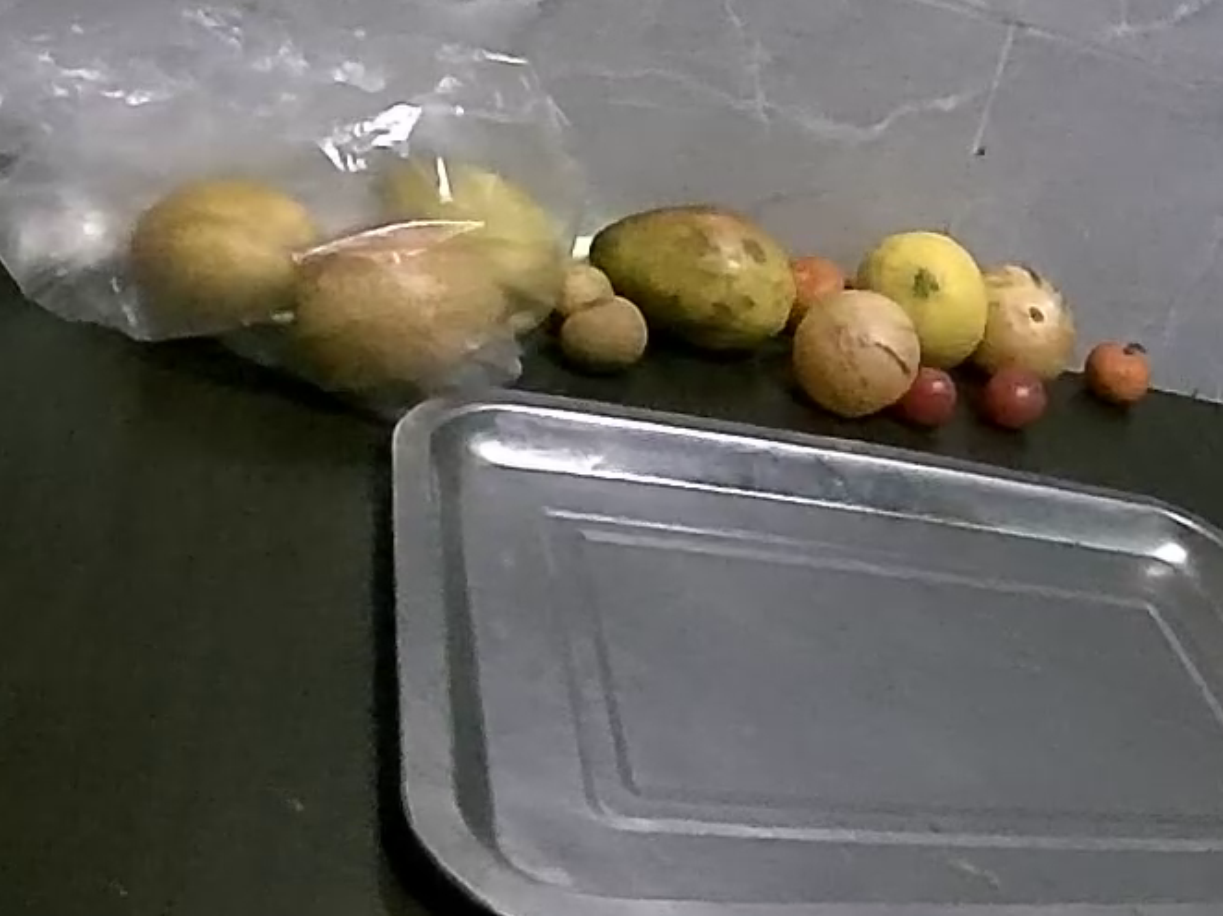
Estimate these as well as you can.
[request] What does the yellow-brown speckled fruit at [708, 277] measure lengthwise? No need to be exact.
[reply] 74 millimetres
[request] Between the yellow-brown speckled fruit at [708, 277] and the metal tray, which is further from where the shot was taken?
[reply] the yellow-brown speckled fruit
